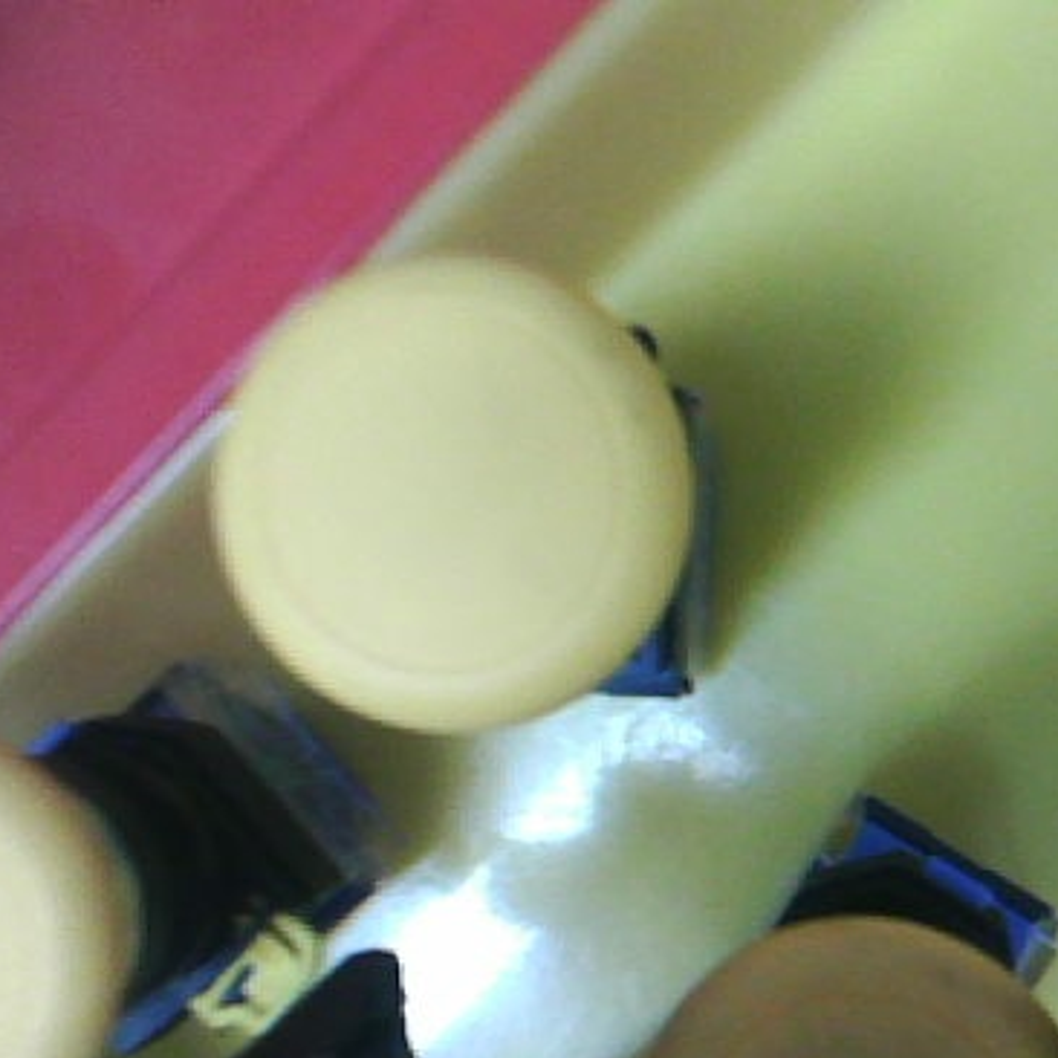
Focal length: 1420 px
Camera distance of the yellow button at pixel column 452, row 489?

Approx. 115 mm

how wide is the yellow button at pixel column 452, row 489, more than 23 mm?

Yep

Could you estimate how far the red tray is from the camera?

Approx. 193 mm

Give the 3D distance separating the red tray at pixel column 93, row 189 and the yellow button at pixel column 452, row 489.

Approx. 113 mm

